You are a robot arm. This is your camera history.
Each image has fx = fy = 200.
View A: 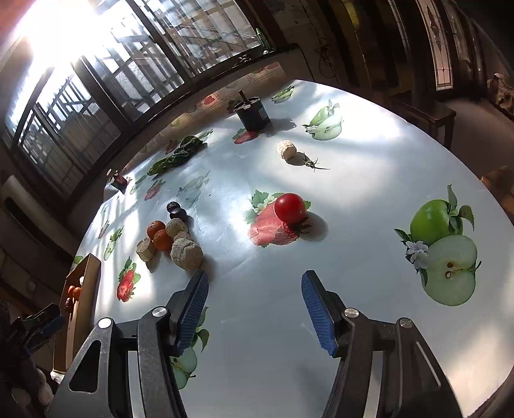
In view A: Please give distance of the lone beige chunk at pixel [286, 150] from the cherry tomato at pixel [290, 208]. 11.0 cm.
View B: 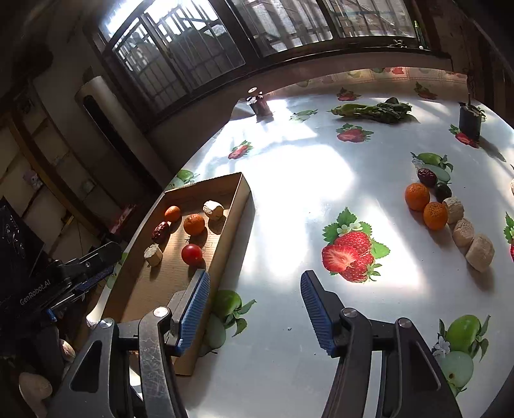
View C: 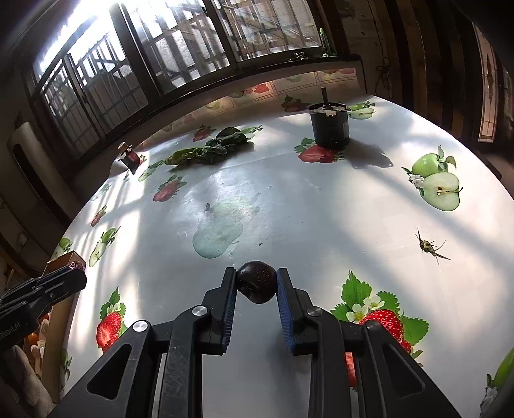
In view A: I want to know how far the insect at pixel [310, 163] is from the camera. 23.8 cm.
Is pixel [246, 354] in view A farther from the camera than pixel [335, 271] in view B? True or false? False.
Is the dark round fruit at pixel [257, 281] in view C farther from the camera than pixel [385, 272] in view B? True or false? False.
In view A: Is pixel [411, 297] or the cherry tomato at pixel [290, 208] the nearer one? Pixel [411, 297].
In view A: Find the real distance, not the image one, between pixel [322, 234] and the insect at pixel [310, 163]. 10.9 cm.
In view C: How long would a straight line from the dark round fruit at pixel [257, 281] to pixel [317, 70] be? 122.8 cm.
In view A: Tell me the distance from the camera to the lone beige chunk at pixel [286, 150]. 25.0 cm.
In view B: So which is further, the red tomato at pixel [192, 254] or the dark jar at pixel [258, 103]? The dark jar.
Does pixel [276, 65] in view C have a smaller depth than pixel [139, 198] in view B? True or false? True.
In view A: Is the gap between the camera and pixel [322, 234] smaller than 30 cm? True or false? True.
